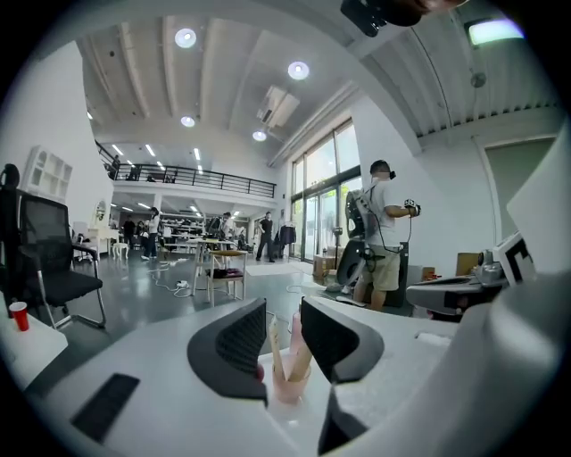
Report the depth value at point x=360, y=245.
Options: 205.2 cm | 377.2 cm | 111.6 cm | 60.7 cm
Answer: 111.6 cm
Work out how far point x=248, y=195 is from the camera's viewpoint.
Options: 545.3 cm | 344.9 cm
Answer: 545.3 cm
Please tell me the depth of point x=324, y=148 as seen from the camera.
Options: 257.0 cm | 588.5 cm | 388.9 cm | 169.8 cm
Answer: 388.9 cm
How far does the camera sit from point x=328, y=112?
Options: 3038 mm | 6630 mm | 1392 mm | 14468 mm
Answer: 3038 mm
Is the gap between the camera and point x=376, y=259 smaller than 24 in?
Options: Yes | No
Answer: No
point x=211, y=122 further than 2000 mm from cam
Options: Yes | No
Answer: Yes
